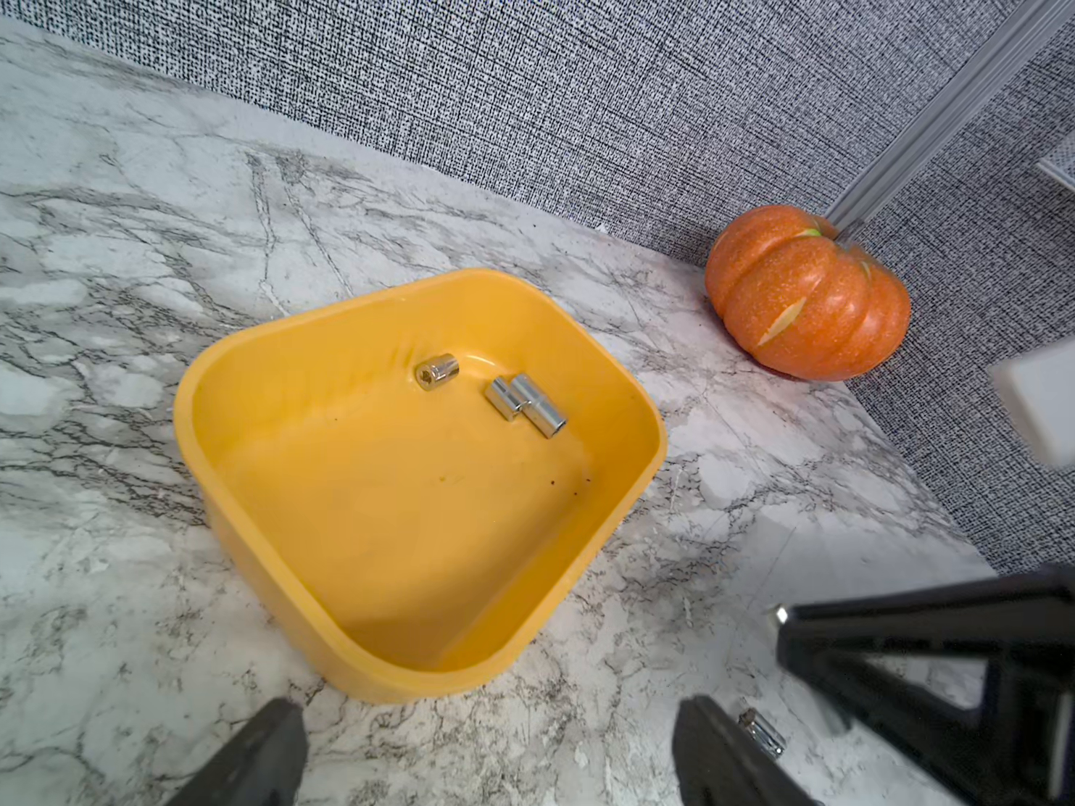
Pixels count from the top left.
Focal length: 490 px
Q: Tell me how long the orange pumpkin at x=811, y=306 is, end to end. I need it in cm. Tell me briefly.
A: The estimate for the length of the orange pumpkin at x=811, y=306 is 20.6 cm.
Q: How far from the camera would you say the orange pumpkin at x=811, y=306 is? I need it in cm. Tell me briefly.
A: Along the camera's viewing axis, the orange pumpkin at x=811, y=306 is 47.8 cm out.
